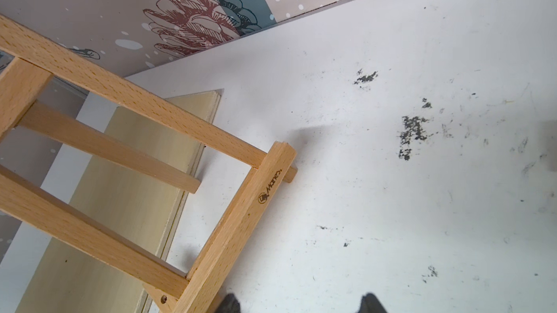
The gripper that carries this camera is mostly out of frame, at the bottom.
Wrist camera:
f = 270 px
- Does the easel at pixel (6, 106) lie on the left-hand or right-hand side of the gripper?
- left
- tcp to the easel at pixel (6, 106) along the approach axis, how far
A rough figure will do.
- about 11 cm
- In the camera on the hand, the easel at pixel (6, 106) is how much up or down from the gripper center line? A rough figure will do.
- up by 3 cm
